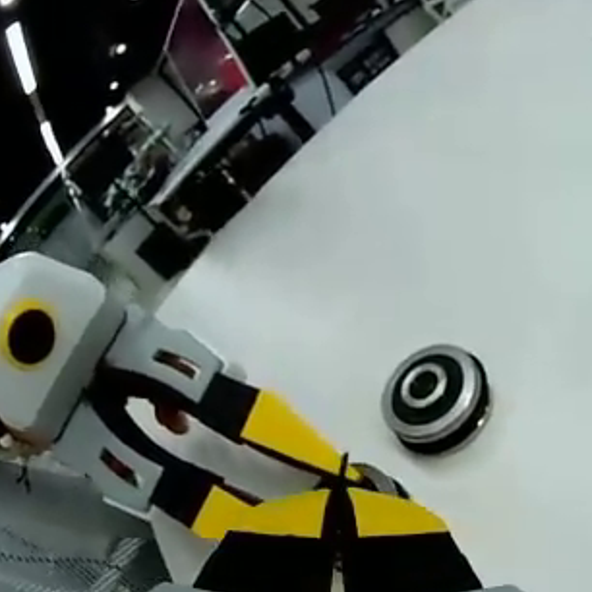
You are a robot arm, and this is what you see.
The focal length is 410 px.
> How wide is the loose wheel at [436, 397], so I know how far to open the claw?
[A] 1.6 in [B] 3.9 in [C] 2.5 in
[A]
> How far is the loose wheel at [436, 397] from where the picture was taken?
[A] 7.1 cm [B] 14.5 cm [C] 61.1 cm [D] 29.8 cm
[B]
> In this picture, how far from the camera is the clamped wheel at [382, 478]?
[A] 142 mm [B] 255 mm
[A]
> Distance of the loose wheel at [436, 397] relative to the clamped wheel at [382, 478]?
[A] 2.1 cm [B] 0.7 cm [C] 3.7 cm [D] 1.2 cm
[C]
